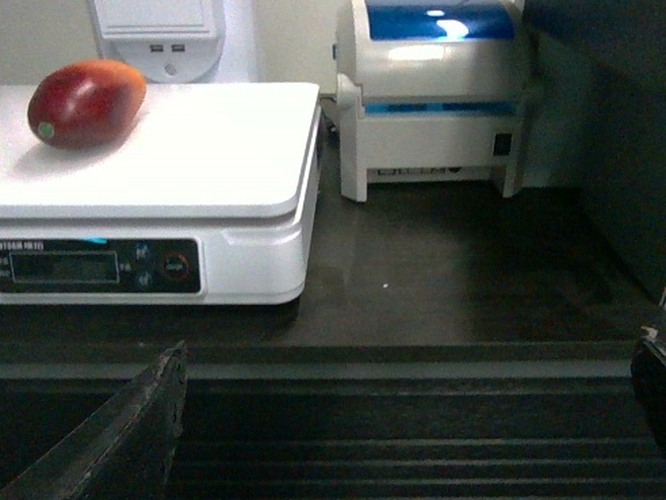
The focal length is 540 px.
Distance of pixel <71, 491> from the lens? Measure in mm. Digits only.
68

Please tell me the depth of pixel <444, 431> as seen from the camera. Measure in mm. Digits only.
384

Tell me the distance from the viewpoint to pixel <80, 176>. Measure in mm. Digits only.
366

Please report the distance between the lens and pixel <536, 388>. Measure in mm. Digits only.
365

